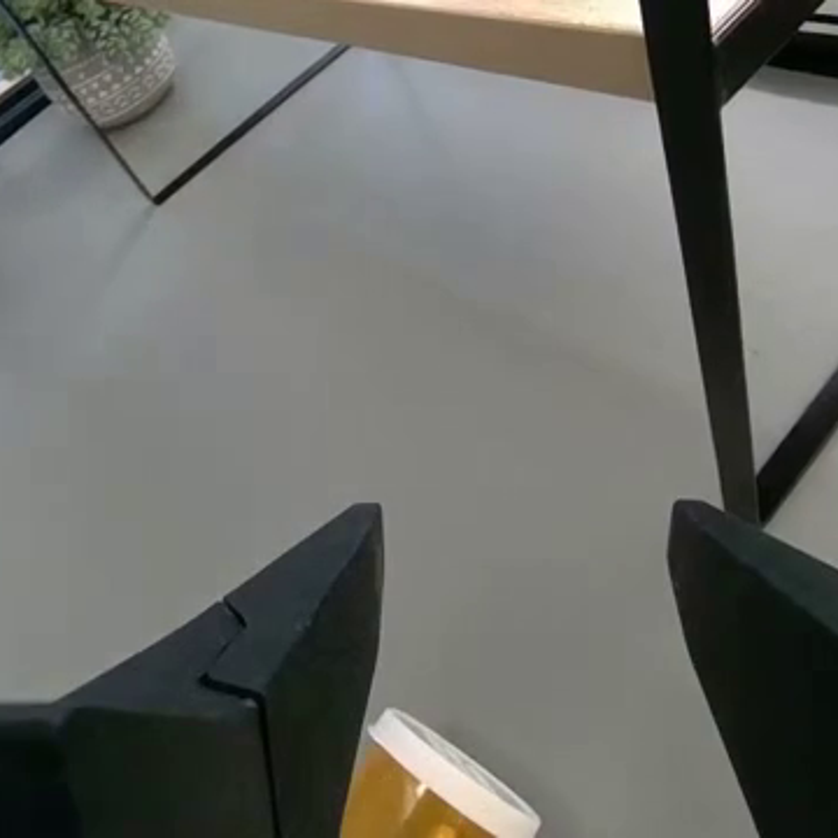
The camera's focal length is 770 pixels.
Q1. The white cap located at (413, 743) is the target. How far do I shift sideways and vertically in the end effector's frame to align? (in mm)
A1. left by 24 mm and down by 78 mm

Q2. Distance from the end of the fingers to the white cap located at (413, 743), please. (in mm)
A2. roughly 92 mm

